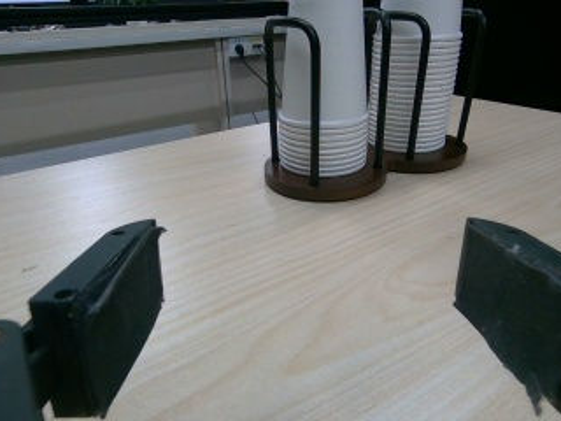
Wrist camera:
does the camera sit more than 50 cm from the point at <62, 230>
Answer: no
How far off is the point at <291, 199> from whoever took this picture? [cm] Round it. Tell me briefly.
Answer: About 30 cm from the camera.
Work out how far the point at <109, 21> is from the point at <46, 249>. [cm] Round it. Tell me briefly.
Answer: Estimated: 94 cm.
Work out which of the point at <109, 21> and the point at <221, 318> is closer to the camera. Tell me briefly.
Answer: The closer one is the point at <221, 318>.
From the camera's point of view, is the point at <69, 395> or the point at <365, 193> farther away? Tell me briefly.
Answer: The point at <365, 193> is the more distant one.
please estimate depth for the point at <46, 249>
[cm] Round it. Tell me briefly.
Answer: Estimated at 25 cm.
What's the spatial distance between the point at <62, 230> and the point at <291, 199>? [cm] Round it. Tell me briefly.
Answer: I'd say 17 cm.
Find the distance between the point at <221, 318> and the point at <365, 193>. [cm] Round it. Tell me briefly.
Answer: Straight line: 16 cm.
